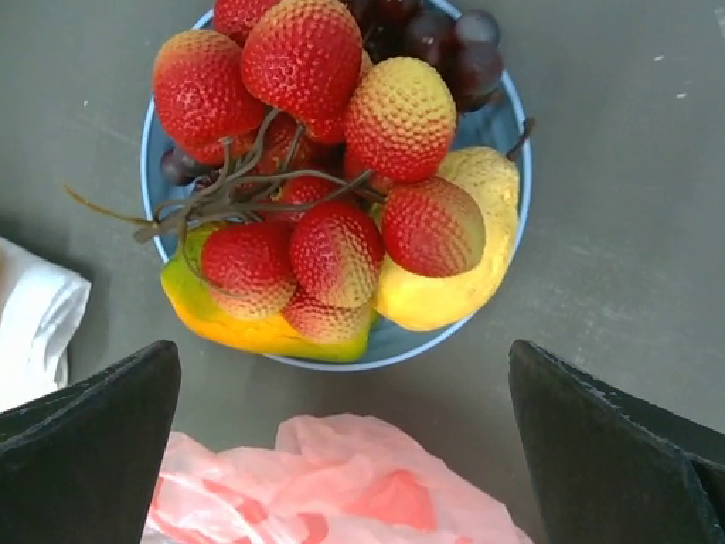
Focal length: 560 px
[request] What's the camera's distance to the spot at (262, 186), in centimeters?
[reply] 23.7
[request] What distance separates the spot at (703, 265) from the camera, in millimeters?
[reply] 283
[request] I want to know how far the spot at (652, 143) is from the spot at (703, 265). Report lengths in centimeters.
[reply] 6.8
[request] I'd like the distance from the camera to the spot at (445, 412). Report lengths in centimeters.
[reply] 32.2
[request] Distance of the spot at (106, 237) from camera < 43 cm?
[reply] yep
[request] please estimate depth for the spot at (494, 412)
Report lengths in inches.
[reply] 12.5
